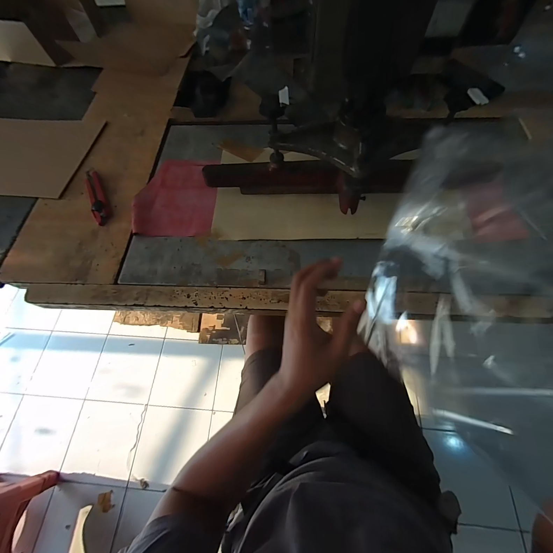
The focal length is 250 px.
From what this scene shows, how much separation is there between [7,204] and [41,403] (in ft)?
3.886

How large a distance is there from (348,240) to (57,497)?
5.138ft

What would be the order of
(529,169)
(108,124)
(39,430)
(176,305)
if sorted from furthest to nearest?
(39,430) → (108,124) → (529,169) → (176,305)

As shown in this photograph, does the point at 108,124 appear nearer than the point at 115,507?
Yes

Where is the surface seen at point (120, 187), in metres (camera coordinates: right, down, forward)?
(-0.319, -0.181, 0.515)

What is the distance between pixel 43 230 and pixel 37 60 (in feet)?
2.335

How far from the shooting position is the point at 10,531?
915 mm

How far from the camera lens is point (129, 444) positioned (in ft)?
3.665

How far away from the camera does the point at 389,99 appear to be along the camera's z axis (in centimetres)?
58.6

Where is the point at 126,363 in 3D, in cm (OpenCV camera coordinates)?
(-75.0, 43.3, 126.3)

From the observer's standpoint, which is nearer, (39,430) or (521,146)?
(521,146)

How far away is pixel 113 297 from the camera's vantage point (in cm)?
40.8

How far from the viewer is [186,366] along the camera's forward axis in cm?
124.2

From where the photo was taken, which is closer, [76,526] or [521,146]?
[521,146]

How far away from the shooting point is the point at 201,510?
30.9cm

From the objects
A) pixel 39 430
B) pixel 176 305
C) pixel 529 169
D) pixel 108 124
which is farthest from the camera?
pixel 39 430

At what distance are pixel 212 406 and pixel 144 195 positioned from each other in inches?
40.12

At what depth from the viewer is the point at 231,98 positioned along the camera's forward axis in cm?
63.0

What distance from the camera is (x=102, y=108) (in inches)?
24.71

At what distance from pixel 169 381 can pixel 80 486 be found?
1.676 ft

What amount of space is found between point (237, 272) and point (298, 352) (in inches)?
7.27

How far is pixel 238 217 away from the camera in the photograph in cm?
46.2

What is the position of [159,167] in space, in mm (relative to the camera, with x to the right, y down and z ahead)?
(-244, -228, 527)
